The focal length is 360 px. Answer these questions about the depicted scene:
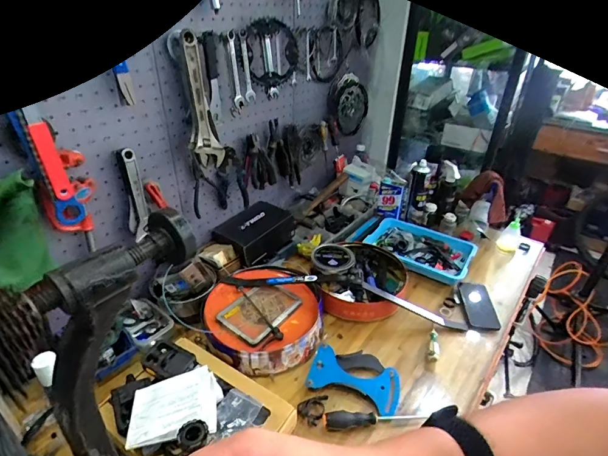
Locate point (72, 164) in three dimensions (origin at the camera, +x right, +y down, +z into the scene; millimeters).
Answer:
(-439, -120, 689)

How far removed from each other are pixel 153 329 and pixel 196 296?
0.421ft

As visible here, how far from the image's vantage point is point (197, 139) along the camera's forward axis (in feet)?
2.75

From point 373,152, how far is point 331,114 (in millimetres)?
336

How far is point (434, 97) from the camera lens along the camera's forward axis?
1.24m

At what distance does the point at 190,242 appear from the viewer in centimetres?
34.8

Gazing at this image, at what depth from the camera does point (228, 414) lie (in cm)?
68.1

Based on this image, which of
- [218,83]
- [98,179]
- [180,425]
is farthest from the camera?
[218,83]

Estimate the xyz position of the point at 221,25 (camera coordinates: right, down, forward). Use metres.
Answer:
(-0.195, -0.474, 0.853)

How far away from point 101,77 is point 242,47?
34.8 centimetres

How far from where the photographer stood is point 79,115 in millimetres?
700

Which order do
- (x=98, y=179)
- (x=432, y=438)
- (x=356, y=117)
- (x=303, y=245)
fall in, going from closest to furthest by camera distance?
(x=432, y=438), (x=98, y=179), (x=303, y=245), (x=356, y=117)

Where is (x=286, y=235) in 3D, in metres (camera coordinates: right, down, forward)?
(-0.058, 0.025, 1.178)

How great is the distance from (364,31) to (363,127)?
38.0cm

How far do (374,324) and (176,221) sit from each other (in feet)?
2.37

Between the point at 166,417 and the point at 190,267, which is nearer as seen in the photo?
the point at 166,417

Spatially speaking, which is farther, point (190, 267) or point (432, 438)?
point (190, 267)

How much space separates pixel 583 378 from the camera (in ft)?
6.10

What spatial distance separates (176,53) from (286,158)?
46.0 centimetres

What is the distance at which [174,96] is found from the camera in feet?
2.74

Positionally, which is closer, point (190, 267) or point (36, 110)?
point (36, 110)

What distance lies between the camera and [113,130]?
0.76m

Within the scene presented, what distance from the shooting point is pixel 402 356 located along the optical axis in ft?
2.91
